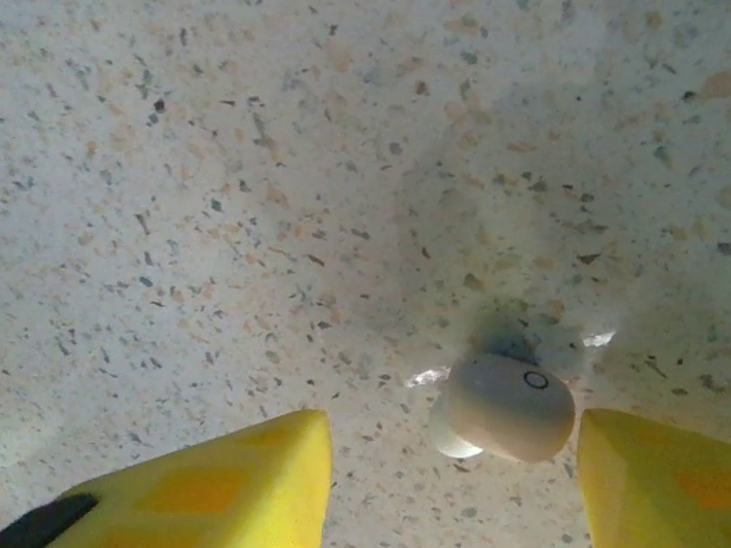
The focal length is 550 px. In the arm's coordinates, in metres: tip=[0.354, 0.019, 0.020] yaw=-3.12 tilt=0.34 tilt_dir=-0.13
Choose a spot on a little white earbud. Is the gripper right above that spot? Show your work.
Little white earbud: pixel (504, 407)
Where the gripper would land: (455, 434)
Gap right in the image ≈ 0.008 m
Gap up in the image ≈ 0.010 m
Image right, in the arm's axes = (cos(yaw), sin(yaw)) = (cos(-3.12), sin(-3.12)) = (-1.000, -0.022)
Image up, in the arm's axes = (-sin(yaw), cos(yaw)) = (0.022, -1.000)
Move = gap right × image right + gap up × image up = 0.008 × (-1.000, -0.022) + 0.010 × (0.022, -1.000) = (-0.008, -0.010) m
New position = tip + move = (0.354, 0.019) + (-0.008, -0.010) = (0.346, 0.009) m
Distance to move = √((-0.008)² + (-0.010)²) = 0.013 m
Lined up (within 0.02 m)? 0.013 < 0.02, so yes
